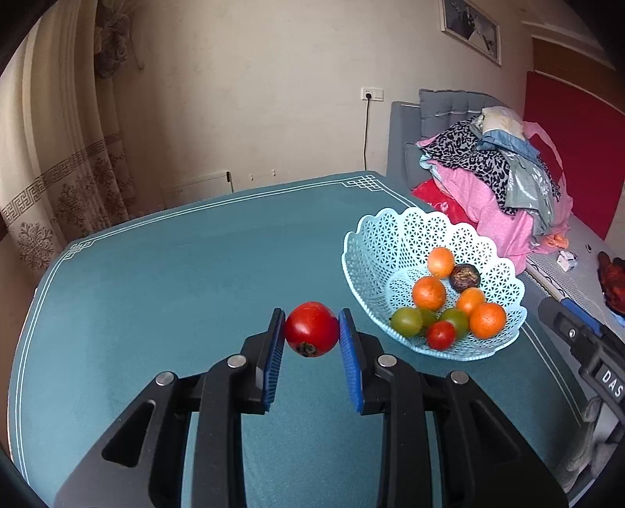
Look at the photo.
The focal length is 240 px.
Prompt: Does point x=316, y=234 lie farther from the camera than point x=306, y=195?
Response: nope

Prompt: Does point x=127, y=272 lie farther from the camera than point x=318, y=79?
Response: nope

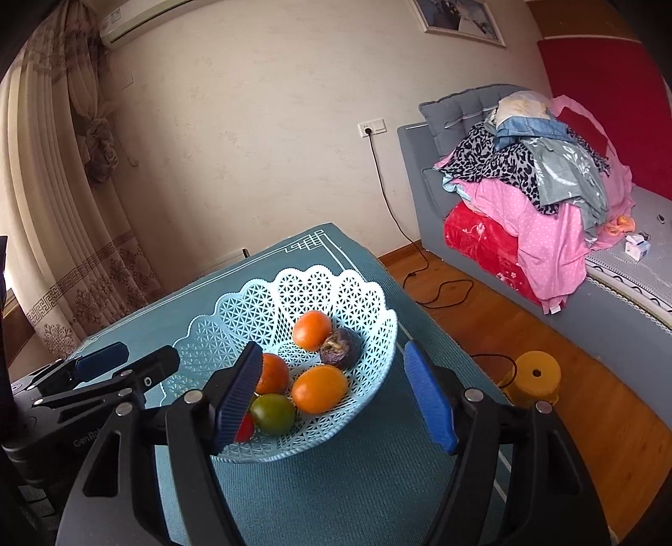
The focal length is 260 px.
Prompt: Does point x=276, y=390 lie farther from the camera than point x=151, y=420?
Response: yep

Prompt: Does point x=406, y=258 lie farther from the camera than point x=483, y=327?
Response: yep

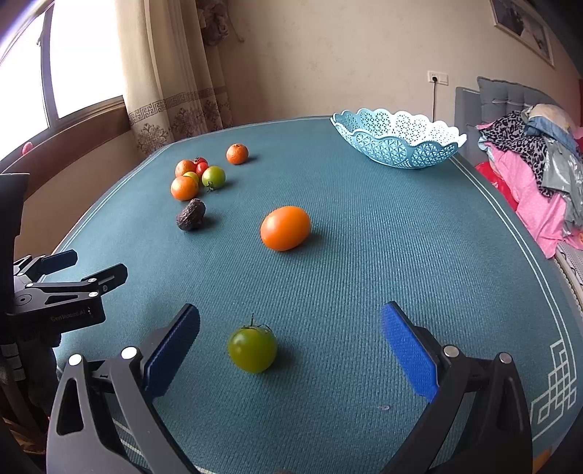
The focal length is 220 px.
Prompt: Does point x=283, y=140 lie farther from the camera than point x=175, y=92?
Response: nope

Prompt: Does point x=101, y=223 lie farther from the camera than point x=368, y=206?
Response: yep

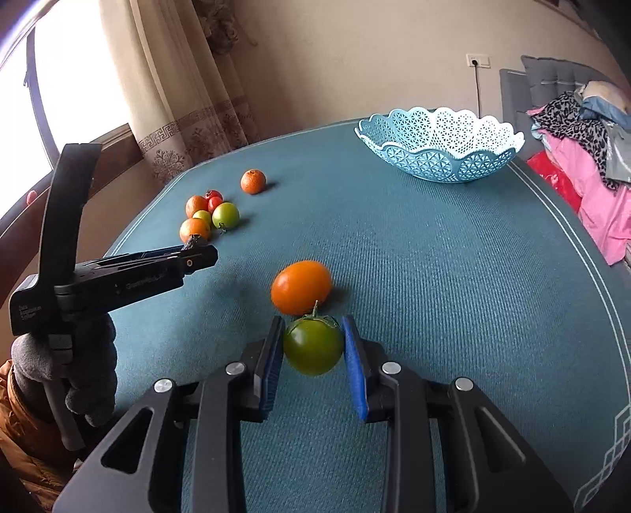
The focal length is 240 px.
Prompt: Does point x=429, y=246 lie farther from the camera than point x=294, y=324?
Response: yep

Prompt: Does point x=148, y=277 lie farther from the camera than point x=448, y=261?
Response: nope

